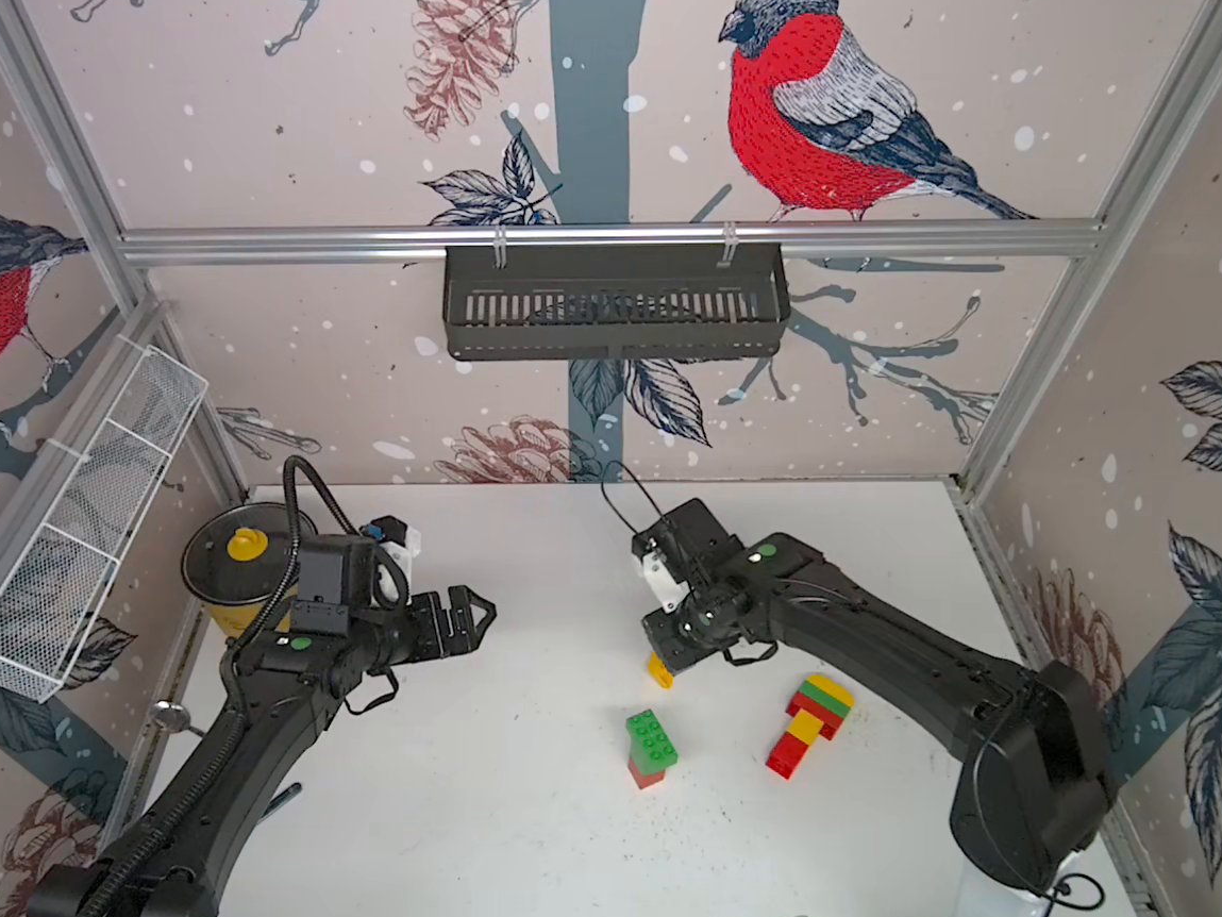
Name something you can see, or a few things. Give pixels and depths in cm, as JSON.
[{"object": "red long lego brick", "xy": [830, 721], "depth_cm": 93.9}, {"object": "green long lego brick", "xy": [837, 706], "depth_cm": 95.5}, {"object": "green square lego brick", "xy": [649, 761], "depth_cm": 84.7}, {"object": "yellow square lego brick", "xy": [804, 724], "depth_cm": 94.8}, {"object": "white wire mesh basket", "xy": [89, 503], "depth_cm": 91.9}, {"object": "black hanging wire basket", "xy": [576, 300], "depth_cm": 108.0}]
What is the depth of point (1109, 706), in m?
0.964
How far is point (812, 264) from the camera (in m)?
1.003
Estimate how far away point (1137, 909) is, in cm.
84.1
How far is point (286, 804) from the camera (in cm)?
90.5
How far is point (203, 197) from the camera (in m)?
0.930
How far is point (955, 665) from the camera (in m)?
0.525
